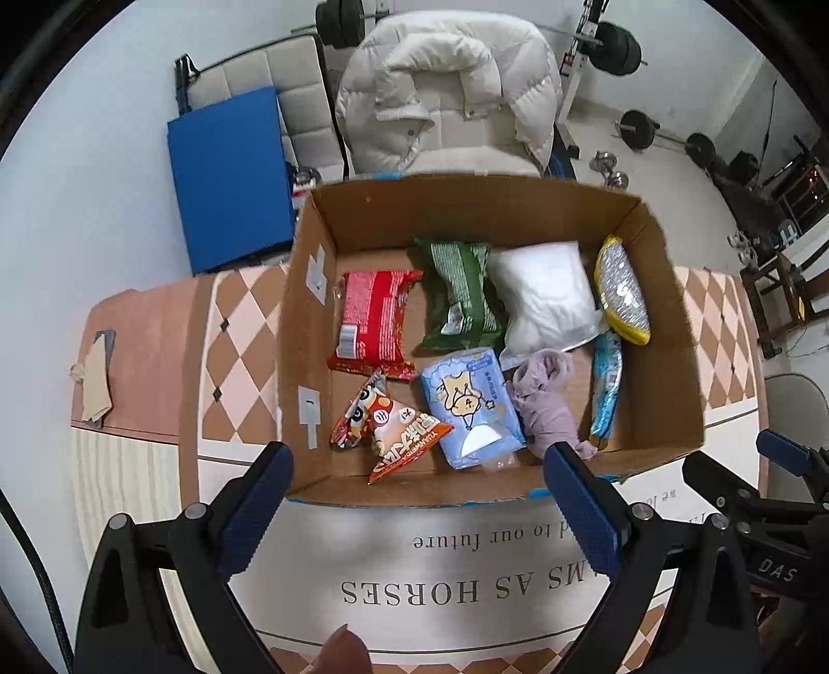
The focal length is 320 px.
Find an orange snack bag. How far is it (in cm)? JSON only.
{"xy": [407, 434], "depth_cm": 24.4}
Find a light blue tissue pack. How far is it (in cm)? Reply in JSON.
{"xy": [465, 387], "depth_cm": 27.5}
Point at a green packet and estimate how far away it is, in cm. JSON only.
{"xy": [461, 321], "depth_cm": 27.5}
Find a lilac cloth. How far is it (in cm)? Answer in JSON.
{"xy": [537, 384], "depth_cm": 25.2}
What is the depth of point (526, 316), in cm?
26.4
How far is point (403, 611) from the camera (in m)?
0.249
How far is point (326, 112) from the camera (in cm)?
61.8
